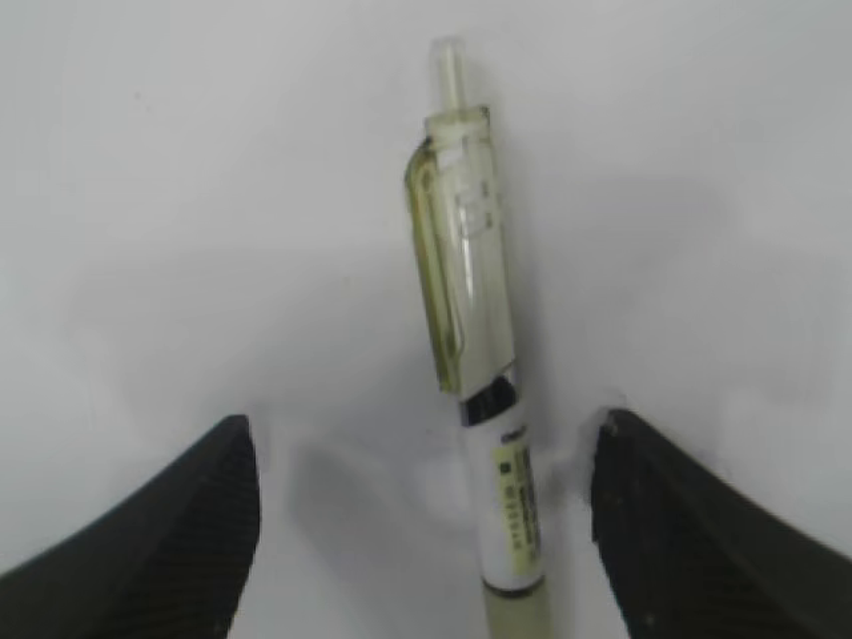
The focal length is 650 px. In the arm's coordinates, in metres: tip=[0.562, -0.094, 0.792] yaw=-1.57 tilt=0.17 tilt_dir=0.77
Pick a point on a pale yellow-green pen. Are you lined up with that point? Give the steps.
Pale yellow-green pen: at (478, 345)
Going straight down, the gripper lands at: (424, 419)
Offset right in the image ≈ 0.010 m
Offset up in the image ≈ 0.019 m
Image right, in the arm's axes = (cos(yaw), sin(yaw)) = (cos(-1.57), sin(-1.57)) = (0.001, -1.000)
Image up, in the arm's axes = (-sin(yaw), cos(yaw)) = (1.000, 0.001)
Move = offset right × image right + offset up × image up = 0.010 × (0.001, -1.000) + 0.019 × (1.000, 0.001) = (0.019, -0.010) m
Goal = tip + move = (0.562, -0.094) + (0.019, -0.010) = (0.581, -0.104) m
Length of the move = √(0.019² + (-0.010)²) = 0.021 m
Lined up (within 0.02 m)? 0.021 ≥ 0.02, so no
